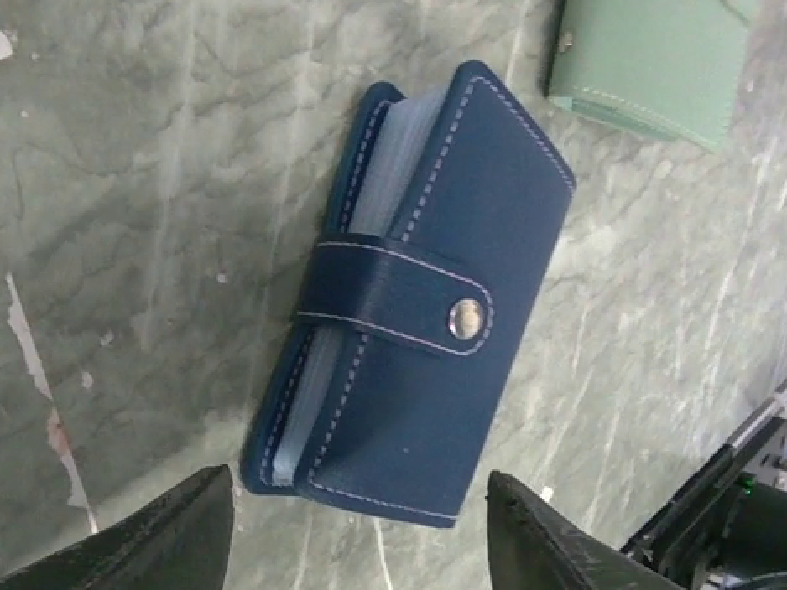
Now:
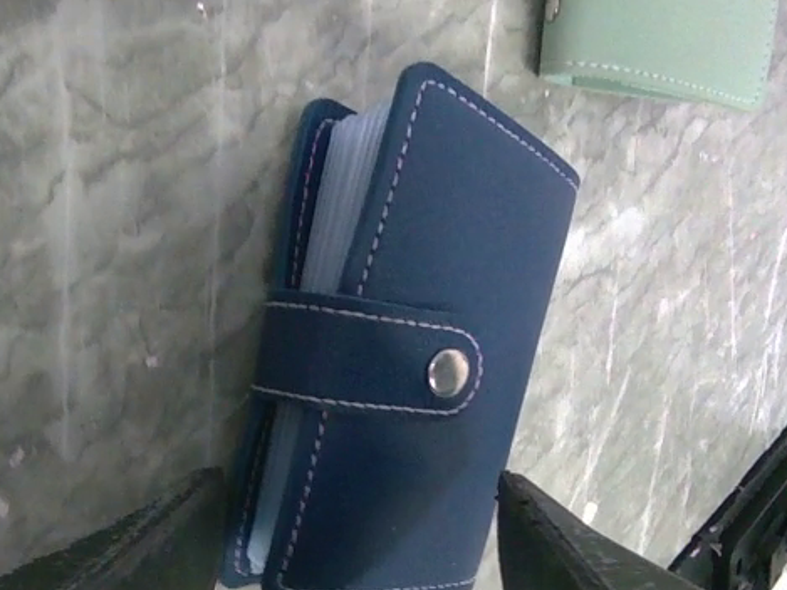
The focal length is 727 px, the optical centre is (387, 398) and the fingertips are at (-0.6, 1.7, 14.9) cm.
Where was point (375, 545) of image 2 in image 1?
[387, 461]
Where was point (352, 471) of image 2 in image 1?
[378, 393]
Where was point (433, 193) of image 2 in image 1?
[470, 170]
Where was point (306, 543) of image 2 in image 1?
[336, 447]
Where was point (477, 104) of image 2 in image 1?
[511, 103]
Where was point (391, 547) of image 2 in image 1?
[399, 466]
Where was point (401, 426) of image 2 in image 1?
[423, 359]
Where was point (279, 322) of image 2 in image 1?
[331, 258]
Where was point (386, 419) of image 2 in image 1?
[413, 350]
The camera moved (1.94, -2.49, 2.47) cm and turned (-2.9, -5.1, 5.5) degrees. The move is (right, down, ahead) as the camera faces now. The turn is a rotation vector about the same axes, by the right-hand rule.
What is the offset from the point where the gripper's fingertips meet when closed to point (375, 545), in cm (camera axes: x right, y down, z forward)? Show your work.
Match in image 1: (387, 461)
Lens distortion: small
Corrected for the turn = (387, 461) rotated by (2.9, 5.1, -5.5) degrees = (456, 421)
Shift in y = 421 − 545 = -124 px
Pixels from centre = 421 − 398 = 23 px
Depth = (focal length × move down − pixels from centre × move ahead) ÷ shift = (727 × (-2.49) − 23 × 2.47) ÷ (-124) = (-1810.23 − 56.81) ÷ (-124) = -1867.04 ÷ (-124) = 15.1 cm
Right of the camera = (x − centre x) × depth ÷ focal length = (375 − 387) × 15.1 ÷ 727 = -0.2 cm
Down from the camera = (y − centre y) × depth ÷ focal length = (545 − 398) × 15.1 ÷ 727 = 3.1 cm
From the fingertips = (right, down, depth) − fingertips = (-0.2, 3.1, 15.1) − (-0.6, 1.7, 14.9) = (0.4, 1.4, 0.2) cm
Between the fingers? yes
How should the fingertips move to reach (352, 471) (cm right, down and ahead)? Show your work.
Match in image 1: (378, 393)
Lens distortion: small
Corrected for the turn = (378, 393) rotated by (2.9, 5.1, -5.5) degrees = (441, 354)
Shift in y = 354 − 471 = -117 px
Pixels from centre = 354 − 398 = -44 px
Depth = (focal length × move down − pixels from centre × move ahead) ÷ shift = (727 × (-2.49) − (-44) × 2.47) ÷ (-117) = (-1810.23 − (-108.68)) ÷ (-117) = -1701.55 ÷ (-117) = 14.5 cm
Right of the camera = (x − centre x) × depth ÷ focal length = (352 − 387) × 14.5 ÷ 727 = -0.7 cm
Down from the camera = (y − centre y) × depth ÷ focal length = (471 − 398) × 14.5 ÷ 727 = 1.5 cm
From the fingertips = (right, down, depth) − fingertips = (-0.7, 1.5, 14.5) − (-0.6, 1.7, 14.9) = (-0.1, -0.2, -0.4) cm
Between the fingers? yes
